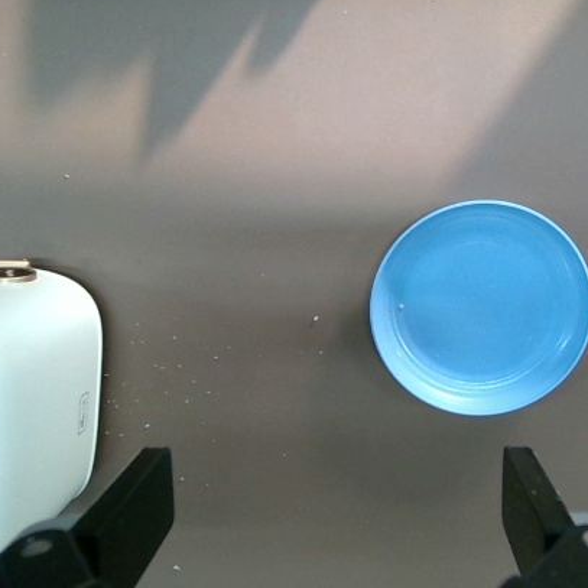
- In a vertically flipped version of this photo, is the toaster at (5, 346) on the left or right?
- left
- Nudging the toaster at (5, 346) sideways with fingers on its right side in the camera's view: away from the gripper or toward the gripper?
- away from the gripper
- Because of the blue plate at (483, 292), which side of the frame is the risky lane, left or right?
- right
